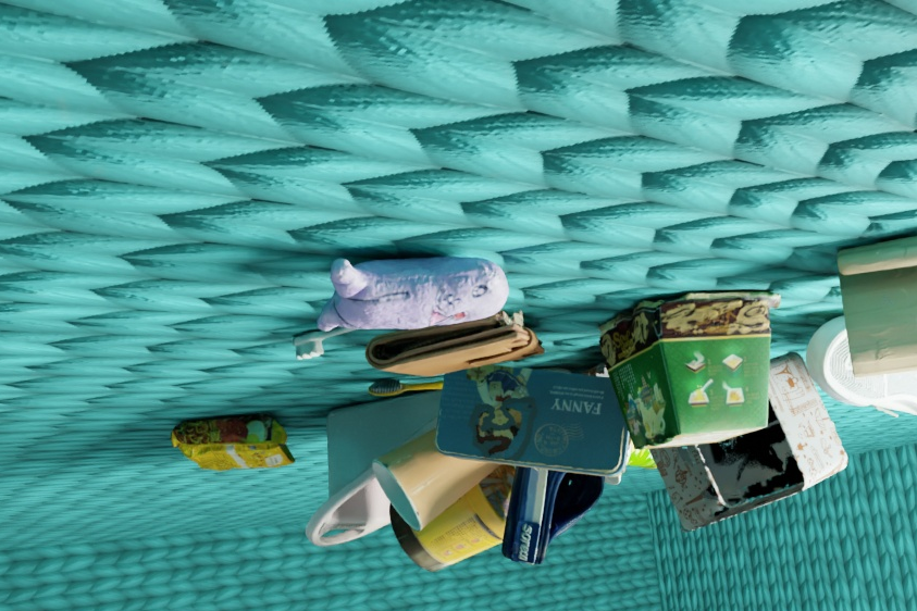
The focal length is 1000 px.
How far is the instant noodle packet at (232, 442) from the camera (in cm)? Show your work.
Edge pixels: (172, 444), (286, 437)
True size ~ 11.9 cm
Apparent size = sqrt((286 - 172)**2 + (444 - 437)**2) = 114 px
Depth = focal length * true size / apparent size = 1000 * 11.9 / 114 = 104.4 cm
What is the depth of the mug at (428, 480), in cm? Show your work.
Edge pixels: (415, 529), (496, 463)
True size ~ 9.9 cm
Apparent size = sqrt((496 - 415)**2 + (529 - 463)**2) = 104 px
Depth = focal length * true size / apparent size = 1000 * 9.9 / 104 = 95.2 cm
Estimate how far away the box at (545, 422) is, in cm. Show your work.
Edge pixels: (438, 407), (628, 431)
True size ~ 16.8 cm
Apparent size = sqrt((628 - 438)**2 + (431 - 407)**2) = 192 px
Depth = focal length * true size / apparent size = 1000 * 16.8 / 192 = 87.5 cm
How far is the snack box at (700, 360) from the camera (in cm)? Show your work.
Edge pixels: (600, 351), (770, 351)
True size ~ 13.4 cm
Apparent size = 770 - 600 = 170 px
Depth = focal length * true size / apparent size = 1000 * 13.4 / 170 = 78.8 cm
